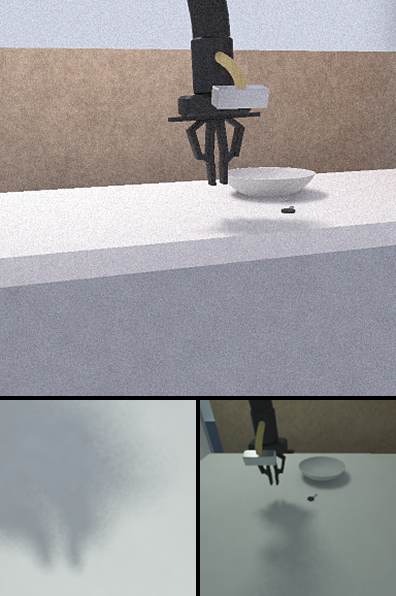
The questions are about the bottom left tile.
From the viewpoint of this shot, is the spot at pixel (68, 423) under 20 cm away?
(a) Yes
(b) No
a
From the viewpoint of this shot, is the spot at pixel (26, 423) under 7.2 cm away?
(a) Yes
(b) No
b
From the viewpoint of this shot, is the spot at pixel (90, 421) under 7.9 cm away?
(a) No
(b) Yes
a
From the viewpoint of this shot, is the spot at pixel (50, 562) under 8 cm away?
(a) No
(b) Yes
a
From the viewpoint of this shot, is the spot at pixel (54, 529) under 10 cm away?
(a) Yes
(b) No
b
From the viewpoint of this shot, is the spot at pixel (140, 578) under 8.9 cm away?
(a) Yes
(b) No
b
